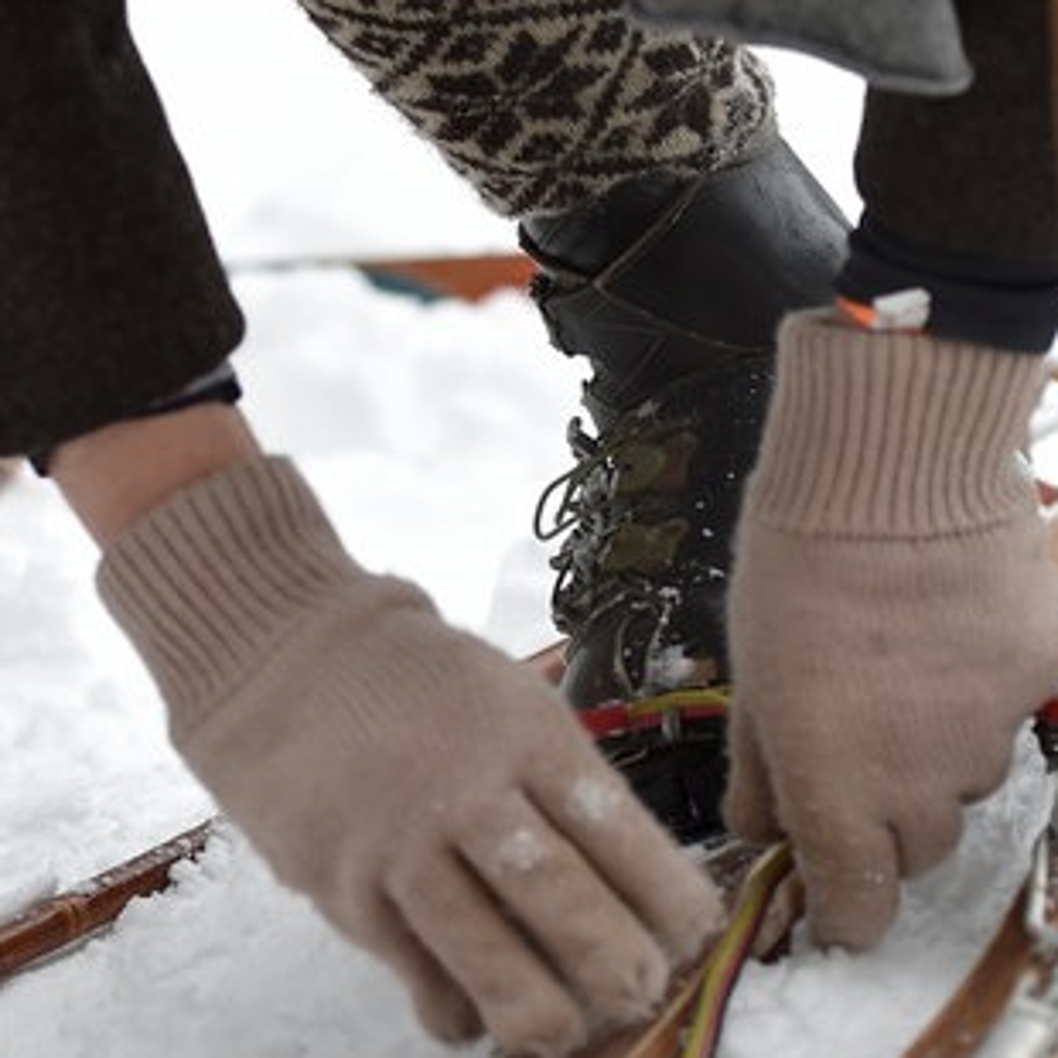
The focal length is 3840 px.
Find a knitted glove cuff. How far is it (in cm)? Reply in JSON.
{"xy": [892, 435], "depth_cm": 119.6}
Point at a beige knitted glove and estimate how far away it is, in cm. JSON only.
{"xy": [889, 605], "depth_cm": 120.2}
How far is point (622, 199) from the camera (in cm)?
144.3
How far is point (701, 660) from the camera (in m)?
1.344
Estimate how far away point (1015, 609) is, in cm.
122.8
